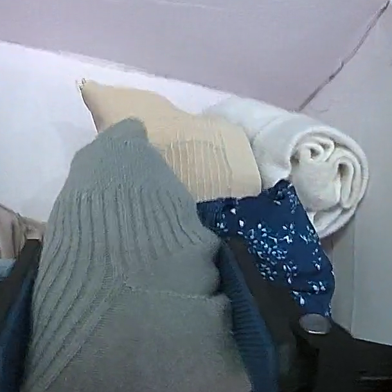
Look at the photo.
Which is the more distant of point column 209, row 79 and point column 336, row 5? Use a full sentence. Of point column 209, row 79 and point column 336, row 5, the camera is farther from point column 209, row 79.
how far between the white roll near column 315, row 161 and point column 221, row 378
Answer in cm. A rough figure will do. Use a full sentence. The distance separating the white roll near column 315, row 161 and point column 221, row 378 is roughly 10cm.
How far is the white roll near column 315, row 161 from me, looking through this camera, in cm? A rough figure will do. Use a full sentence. The camera depth at the white roll near column 315, row 161 is 16cm.
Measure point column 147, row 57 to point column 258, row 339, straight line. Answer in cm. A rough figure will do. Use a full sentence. A straight line from point column 147, row 57 to point column 258, row 339 would be 20cm long.
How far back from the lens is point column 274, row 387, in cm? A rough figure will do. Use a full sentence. The picture puts point column 274, row 387 at a depth of 7cm.
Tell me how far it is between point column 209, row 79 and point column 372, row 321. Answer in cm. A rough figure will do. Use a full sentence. In the real scene, point column 209, row 79 and point column 372, row 321 are separated by 18cm, point to point.
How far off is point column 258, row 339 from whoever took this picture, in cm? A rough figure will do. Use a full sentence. Seen from the camera, point column 258, row 339 lies at a depth of 8cm.
